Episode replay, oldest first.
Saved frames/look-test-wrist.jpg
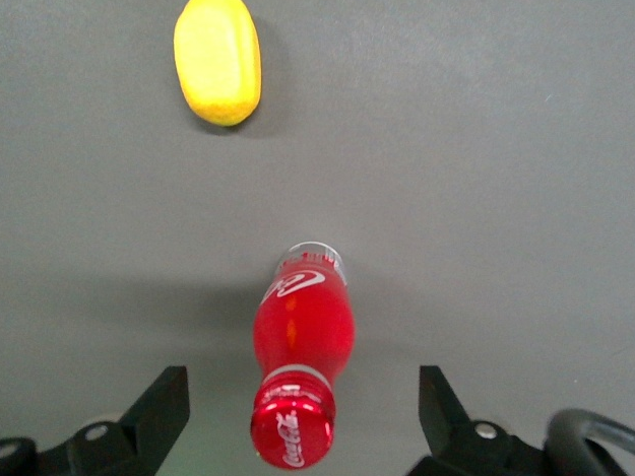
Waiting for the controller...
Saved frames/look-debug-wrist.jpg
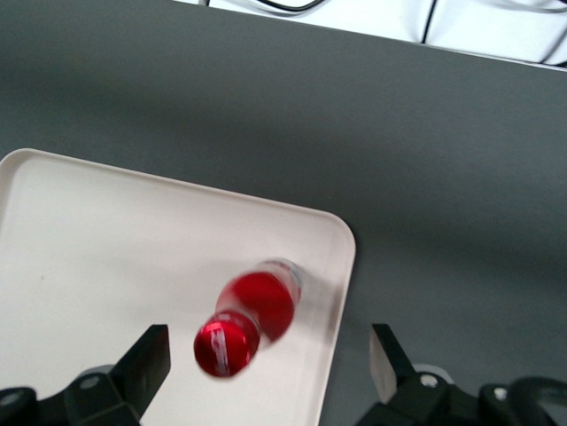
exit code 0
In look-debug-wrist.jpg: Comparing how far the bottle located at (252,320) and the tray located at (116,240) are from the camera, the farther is the tray.
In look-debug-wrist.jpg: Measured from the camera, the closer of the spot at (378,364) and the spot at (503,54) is the spot at (378,364).
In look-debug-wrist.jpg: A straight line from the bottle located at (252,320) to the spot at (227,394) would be 8 inches long.
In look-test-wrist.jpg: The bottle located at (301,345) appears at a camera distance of 6 inches.
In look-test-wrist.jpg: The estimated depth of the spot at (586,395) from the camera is 13 inches.
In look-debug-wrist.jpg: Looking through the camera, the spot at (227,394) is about 13 inches away.
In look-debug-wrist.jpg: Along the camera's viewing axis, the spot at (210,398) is 13 inches out.
